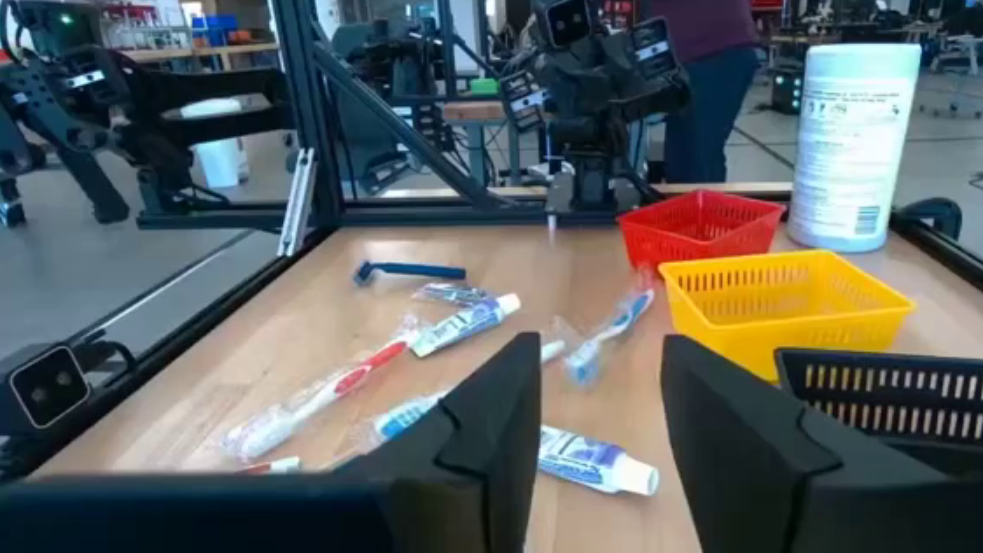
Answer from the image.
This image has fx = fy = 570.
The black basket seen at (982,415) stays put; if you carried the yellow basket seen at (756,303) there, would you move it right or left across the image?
right
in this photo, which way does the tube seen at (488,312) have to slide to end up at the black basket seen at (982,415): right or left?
right
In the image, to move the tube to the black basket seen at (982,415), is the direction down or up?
down
